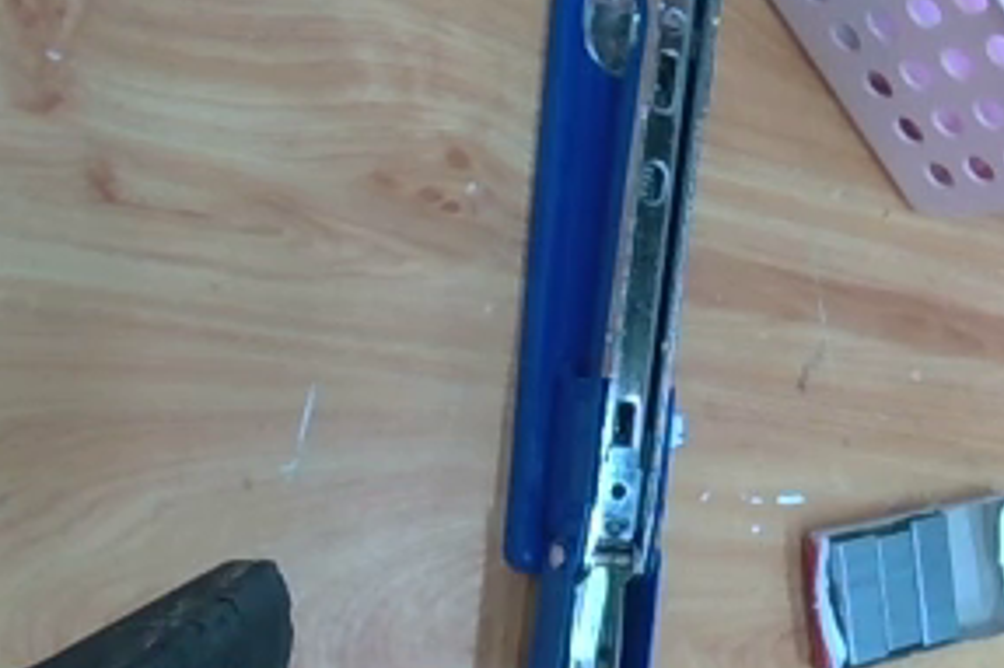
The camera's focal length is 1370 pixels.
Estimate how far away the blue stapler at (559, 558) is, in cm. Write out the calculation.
Actual size: about 3.7 cm
Edges: (505, 553), (658, 569)
Size in pixels = sqrt((658 - 505)^2 + (569 - 553)^2) = 154 px
Depth = focal length * actual size / size in pixels = 1370 * 3.7 / 154 = 32.9 cm
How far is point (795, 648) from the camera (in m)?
0.371
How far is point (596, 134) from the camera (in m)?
0.324
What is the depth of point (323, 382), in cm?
30.6
